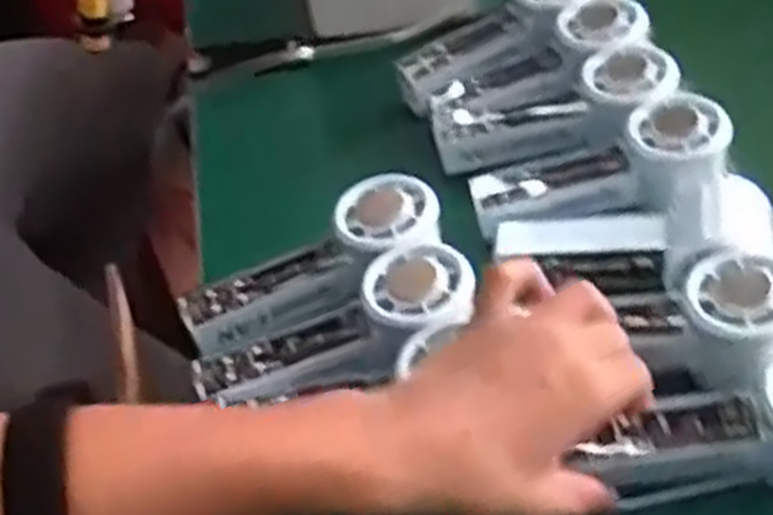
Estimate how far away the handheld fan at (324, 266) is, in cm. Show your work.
Edge pixels: (193, 347), (434, 191)
Physical size ≈ 16.1 cm
Size in pixels = √((434 - 193)² + (347 - 191)²) = 287 px
Focal length ≈ 1010 px
Depth = focal length · physical size / size in pixels = 1010 · 16.1 / 287 = 56.7 cm
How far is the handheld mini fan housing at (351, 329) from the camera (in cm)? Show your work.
Edge pixels: (201, 400), (460, 254)
Physical size ≈ 15.7 cm
Size in pixels = √((460 - 201)² + (400 - 254)²) = 297 px
Depth = focal length · physical size / size in pixels = 1010 · 15.7 / 297 = 53.4 cm
